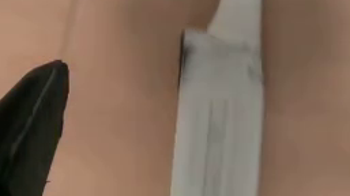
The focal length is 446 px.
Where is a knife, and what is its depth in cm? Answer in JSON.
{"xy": [221, 138], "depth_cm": 22.8}
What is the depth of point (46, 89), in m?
0.109
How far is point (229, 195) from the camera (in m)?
0.220
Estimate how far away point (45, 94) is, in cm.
10.8
